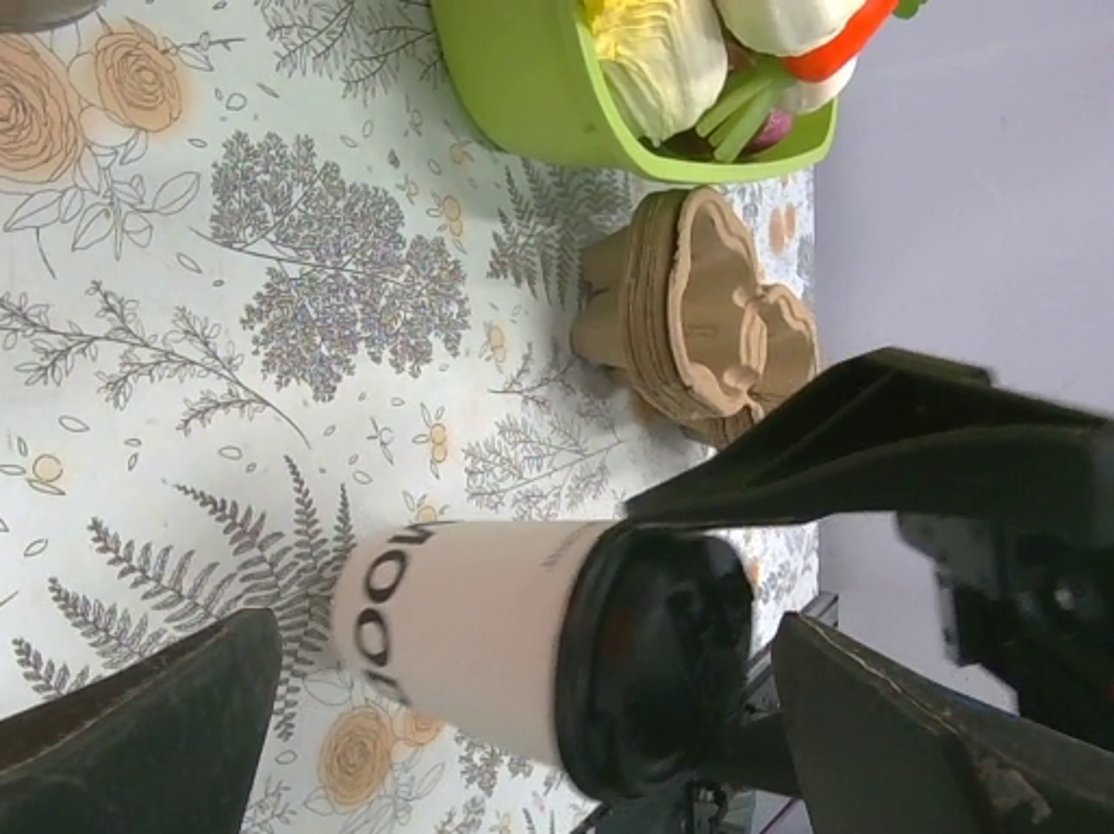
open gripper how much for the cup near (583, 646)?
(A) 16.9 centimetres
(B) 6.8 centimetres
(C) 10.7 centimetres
(B) 6.8 centimetres
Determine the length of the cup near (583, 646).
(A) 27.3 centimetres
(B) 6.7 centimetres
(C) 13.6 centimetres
(C) 13.6 centimetres
